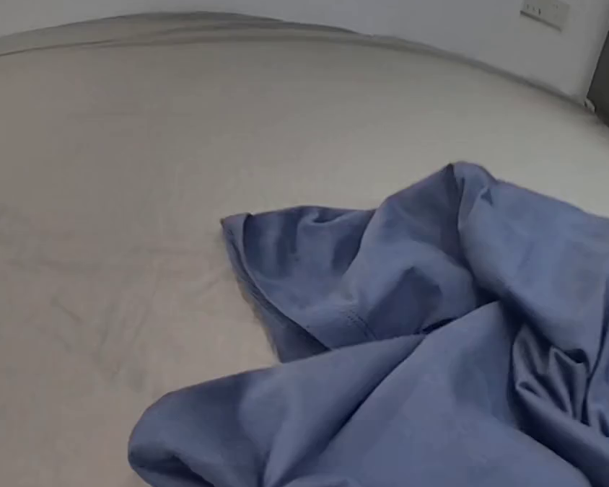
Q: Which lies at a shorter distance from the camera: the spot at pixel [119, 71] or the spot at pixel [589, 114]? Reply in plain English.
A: The spot at pixel [119, 71], it seems.
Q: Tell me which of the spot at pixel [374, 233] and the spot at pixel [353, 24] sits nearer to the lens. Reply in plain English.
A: Should be the spot at pixel [374, 233].
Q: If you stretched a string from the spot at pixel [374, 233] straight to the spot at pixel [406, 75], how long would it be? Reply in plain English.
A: Straight line: 60.7 cm.
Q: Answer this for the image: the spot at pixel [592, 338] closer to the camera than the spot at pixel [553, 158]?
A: Yes
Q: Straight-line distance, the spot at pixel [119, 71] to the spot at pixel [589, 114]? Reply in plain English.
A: Straight line: 127.3 cm.
